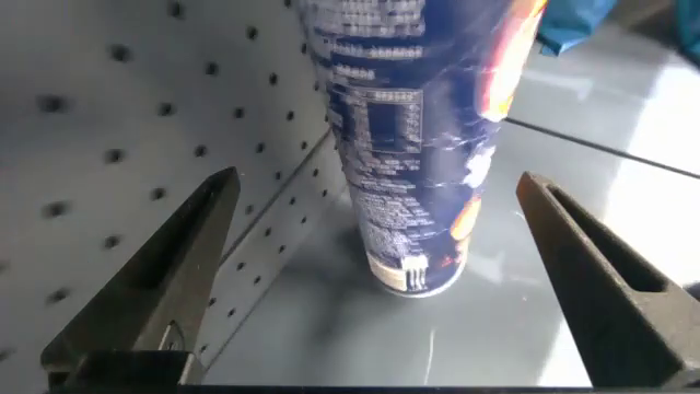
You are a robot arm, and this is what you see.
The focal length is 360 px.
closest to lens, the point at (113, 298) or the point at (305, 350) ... the point at (113, 298)
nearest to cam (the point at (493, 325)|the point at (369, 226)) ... the point at (369, 226)
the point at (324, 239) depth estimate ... 25 centimetres
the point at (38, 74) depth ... 10 centimetres
